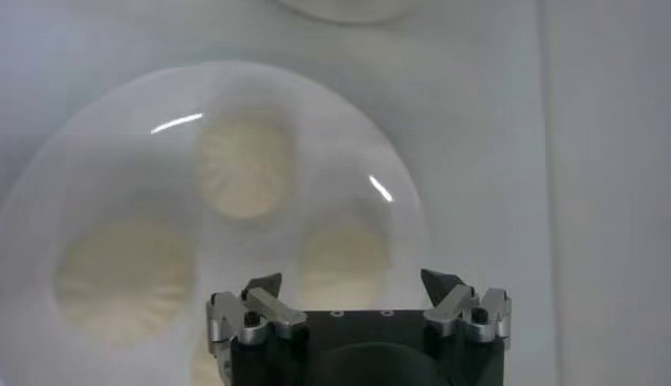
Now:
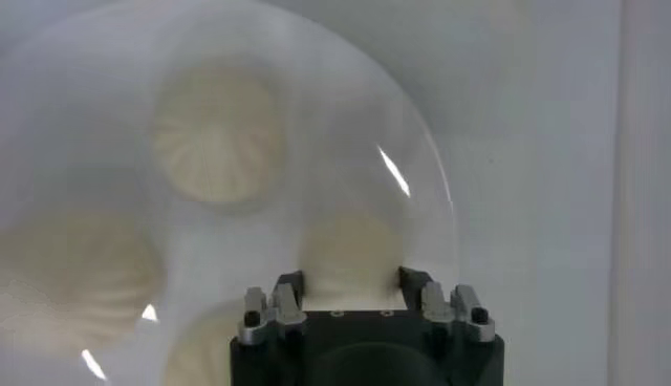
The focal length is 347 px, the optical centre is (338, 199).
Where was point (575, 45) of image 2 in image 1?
[512, 105]
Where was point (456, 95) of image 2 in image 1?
[426, 141]
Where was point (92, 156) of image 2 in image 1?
[149, 182]
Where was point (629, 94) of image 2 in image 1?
[555, 143]
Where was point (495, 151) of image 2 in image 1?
[457, 184]
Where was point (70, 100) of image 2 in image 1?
[138, 138]
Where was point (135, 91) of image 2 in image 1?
[186, 133]
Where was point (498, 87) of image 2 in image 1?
[457, 135]
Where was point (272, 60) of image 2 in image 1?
[289, 112]
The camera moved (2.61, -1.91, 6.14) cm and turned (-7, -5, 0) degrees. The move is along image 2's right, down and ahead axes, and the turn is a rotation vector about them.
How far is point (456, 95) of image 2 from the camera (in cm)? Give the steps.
In image 1: (426, 141)
Lens distortion: small
With the camera's turn undone = (426, 141) rotated by (7, 5, 0) degrees = (462, 94)
Disparity in x = 462 − 456 = 6 px, too small to triangulate
Depth by eye ≈ 27.8 cm
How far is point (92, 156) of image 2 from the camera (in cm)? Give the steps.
In image 1: (149, 182)
Lens distortion: small
With the camera's turn undone = (149, 182) rotated by (7, 5, 0) degrees = (184, 141)
Disparity in x = 184 − 92 = 92 px
Pixels from centre = 184 − 338 = -154 px
Depth = (focal length × move right − pixels from centre × move ahead) ÷ disparity = (347 × 2.61 − (-154) × 6.14) ÷ 92 = (905.67 − (-945.56)) ÷ 92 = 1851.23 ÷ 92 = 20.1 cm
